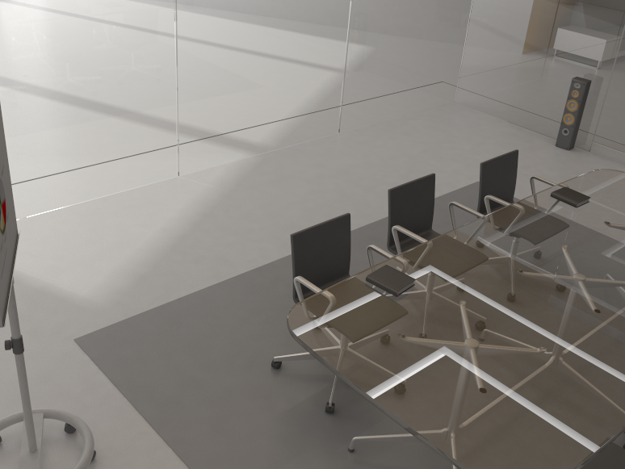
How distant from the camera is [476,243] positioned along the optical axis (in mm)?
3881

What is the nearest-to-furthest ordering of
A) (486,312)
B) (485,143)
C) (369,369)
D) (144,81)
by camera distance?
(369,369)
(486,312)
(144,81)
(485,143)

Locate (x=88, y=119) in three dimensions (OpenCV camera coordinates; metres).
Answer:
(-1.65, -0.84, 5.21)

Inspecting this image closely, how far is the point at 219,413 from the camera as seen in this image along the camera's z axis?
143 inches

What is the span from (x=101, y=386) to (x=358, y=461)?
54.5 inches

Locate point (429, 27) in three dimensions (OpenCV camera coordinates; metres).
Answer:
(1.22, -2.16, 7.42)

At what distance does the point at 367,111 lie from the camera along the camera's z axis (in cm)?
730

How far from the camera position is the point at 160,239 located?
508 cm

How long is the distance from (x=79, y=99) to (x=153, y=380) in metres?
2.33

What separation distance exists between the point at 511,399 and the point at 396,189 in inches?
67.4

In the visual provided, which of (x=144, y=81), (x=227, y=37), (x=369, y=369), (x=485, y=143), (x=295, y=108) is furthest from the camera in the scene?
(x=485, y=143)

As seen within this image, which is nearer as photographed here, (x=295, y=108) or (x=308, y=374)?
(x=308, y=374)

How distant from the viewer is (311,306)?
10.7 ft

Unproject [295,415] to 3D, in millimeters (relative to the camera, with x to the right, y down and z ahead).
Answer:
(-89, 918, 3661)

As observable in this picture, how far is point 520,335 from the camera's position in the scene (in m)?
3.19

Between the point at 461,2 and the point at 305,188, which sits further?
the point at 461,2

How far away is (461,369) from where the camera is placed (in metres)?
2.95

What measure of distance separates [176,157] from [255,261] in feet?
4.83

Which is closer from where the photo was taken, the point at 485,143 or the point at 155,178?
the point at 155,178

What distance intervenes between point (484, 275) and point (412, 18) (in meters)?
4.30

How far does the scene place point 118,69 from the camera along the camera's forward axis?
5.21 m

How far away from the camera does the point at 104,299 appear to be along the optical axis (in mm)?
4409

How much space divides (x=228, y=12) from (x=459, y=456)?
4195mm
